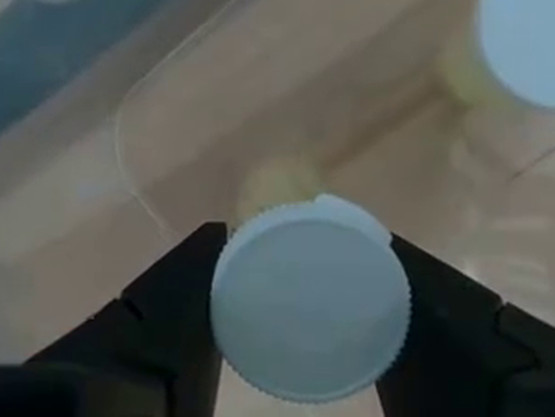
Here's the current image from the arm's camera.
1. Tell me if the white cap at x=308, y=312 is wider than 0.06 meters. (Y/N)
N
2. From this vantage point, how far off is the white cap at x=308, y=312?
0.075 meters
